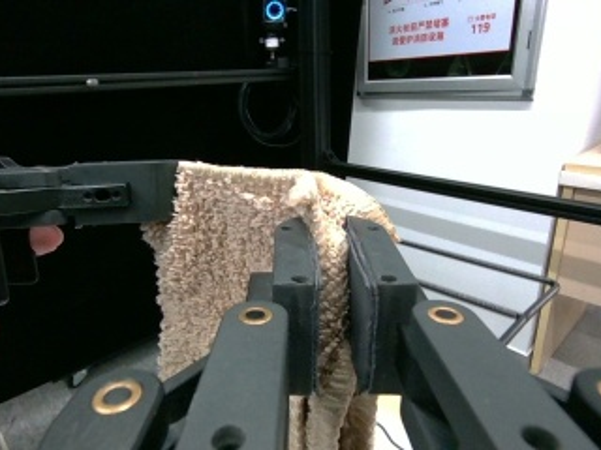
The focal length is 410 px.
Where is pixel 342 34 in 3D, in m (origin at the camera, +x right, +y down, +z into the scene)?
(0.147, -0.666, 1.424)

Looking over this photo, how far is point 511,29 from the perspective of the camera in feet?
3.77

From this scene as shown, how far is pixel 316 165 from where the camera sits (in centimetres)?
144.2

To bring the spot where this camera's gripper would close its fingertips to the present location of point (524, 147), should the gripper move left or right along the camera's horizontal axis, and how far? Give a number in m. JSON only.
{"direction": "right", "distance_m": 0.662}

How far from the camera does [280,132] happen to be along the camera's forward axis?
1.47 metres

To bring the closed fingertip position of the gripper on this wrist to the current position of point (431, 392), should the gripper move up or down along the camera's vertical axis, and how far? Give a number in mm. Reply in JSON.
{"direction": "down", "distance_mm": 21}

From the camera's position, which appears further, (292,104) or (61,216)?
(292,104)

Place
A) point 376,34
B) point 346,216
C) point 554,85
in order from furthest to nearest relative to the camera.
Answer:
point 376,34
point 554,85
point 346,216

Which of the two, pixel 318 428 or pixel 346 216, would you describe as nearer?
pixel 318 428

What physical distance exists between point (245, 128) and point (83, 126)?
52.2 centimetres

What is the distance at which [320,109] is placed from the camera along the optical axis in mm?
1397

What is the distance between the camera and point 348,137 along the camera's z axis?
160.3 cm

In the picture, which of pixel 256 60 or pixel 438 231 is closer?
pixel 256 60

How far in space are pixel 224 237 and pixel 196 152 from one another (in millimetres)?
1255

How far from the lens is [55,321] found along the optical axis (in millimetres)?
1270

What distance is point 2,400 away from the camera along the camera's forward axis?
1233mm

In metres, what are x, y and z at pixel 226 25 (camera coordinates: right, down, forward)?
(-0.233, -0.629, 1.274)

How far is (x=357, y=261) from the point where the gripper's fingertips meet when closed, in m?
0.03

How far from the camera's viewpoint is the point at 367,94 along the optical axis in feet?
5.13

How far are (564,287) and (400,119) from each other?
0.77 m

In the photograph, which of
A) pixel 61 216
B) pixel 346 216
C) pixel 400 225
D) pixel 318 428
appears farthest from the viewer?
pixel 400 225

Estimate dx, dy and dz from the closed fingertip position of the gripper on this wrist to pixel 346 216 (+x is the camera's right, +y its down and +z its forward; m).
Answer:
(0.006, -0.009, 0.000)

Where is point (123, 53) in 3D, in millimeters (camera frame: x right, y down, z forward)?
(-481, -466, 1091)

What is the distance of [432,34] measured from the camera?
1.31 metres

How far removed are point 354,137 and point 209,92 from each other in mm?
621

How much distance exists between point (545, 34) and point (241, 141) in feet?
3.17

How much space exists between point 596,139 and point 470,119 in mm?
430
